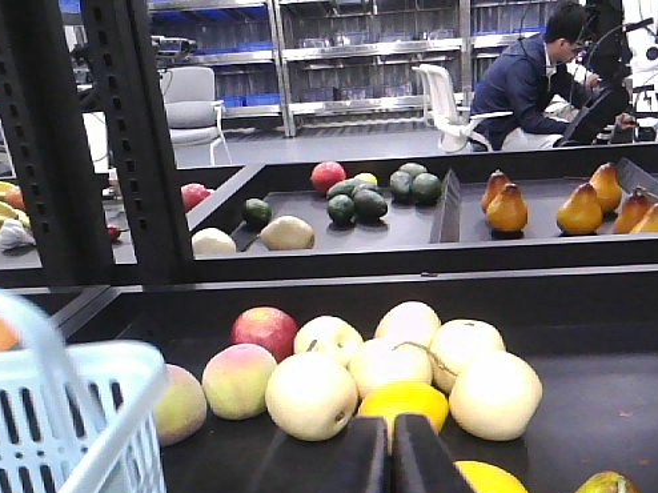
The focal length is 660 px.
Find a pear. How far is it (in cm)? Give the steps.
Location: (578, 216)
Edges: (567, 200), (599, 226)
Span in pixels = sqrt((599 - 567)^2 + (226 - 200)^2) = 41 px
Actual span ≈ 7.1 cm
Depth = focal length * actual span / span in pixels = 660 * 7.1 / 41 = 114.3 cm
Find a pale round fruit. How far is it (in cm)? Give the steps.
Location: (496, 396)
Edges: (475, 435), (515, 356)
Span in pixels = sqrt((515 - 475)^2 + (435 - 356)^2) = 89 px
Actual span ≈ 7.9 cm
Depth = focal length * actual span / span in pixels = 660 * 7.9 / 89 = 58.6 cm
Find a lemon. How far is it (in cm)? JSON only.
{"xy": [501, 492], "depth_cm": 45.3}
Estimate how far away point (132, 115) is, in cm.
79.6
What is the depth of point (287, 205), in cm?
147.1
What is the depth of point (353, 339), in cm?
70.5
